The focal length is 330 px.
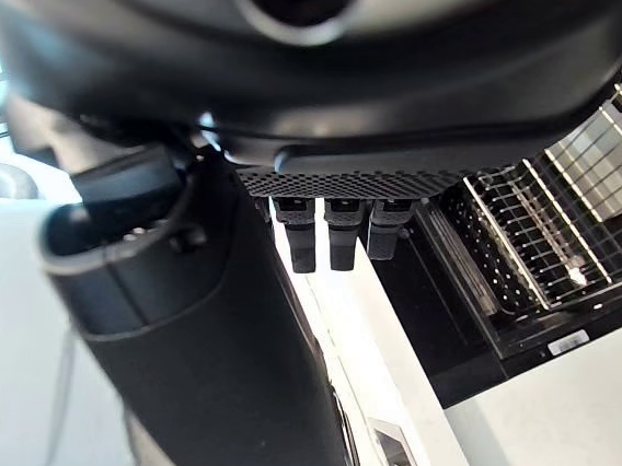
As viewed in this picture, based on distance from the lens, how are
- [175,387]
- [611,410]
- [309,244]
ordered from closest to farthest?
[175,387], [309,244], [611,410]

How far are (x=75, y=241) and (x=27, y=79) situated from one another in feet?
0.080

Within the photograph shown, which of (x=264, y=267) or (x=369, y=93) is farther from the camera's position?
(x=264, y=267)

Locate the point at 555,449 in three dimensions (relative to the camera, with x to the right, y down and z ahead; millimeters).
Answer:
(265, 235, 338)

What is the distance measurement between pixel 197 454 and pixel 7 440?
0.164m

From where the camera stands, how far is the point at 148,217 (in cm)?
5.8

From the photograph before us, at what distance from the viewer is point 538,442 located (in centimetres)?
34.0

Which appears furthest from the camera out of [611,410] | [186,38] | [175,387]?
[611,410]

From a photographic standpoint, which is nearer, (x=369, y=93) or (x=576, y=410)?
(x=369, y=93)

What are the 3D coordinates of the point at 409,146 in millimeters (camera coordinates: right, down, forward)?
(17, -15, 56)

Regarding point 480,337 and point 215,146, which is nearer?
point 215,146

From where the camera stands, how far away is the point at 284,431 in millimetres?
81

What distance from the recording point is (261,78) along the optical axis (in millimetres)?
47

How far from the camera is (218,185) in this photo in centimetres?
6.3

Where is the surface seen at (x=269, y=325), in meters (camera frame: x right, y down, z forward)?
(-0.009, 0.020, 0.071)

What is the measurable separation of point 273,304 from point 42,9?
0.188 ft

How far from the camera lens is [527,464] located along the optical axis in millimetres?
330

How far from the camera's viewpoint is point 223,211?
0.209 ft

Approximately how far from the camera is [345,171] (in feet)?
0.215

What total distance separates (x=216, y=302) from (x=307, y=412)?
0.043 metres

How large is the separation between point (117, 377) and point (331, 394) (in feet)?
0.196

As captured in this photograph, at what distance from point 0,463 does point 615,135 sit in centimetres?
76.2

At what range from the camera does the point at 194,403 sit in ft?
0.225
